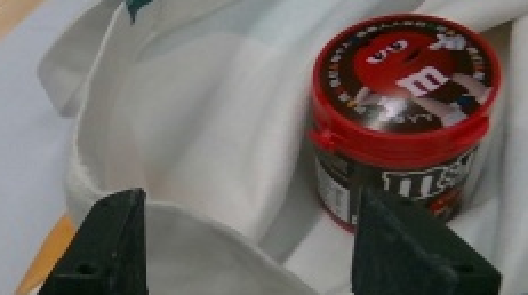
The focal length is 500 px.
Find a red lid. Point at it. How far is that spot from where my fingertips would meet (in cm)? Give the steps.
Where the fingertips would meet: at (244, 227), depth ≈ 11.2 cm
Red lid: at (405, 69), depth ≈ 17.5 cm
Forward = object depth - fingertip depth = 17.5 - 11.2 = 6.3 cm
Right of the fingertips ≈ 6.3 cm
Down from the fingertips ≈ -5.2 cm
Total distance = √(forward² + right² + down²) = √(6.3² + 6.3² + (-5.2)²) = 10.3 cm
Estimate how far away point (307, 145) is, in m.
0.236
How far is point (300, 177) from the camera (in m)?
0.245
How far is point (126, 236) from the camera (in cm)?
8.6
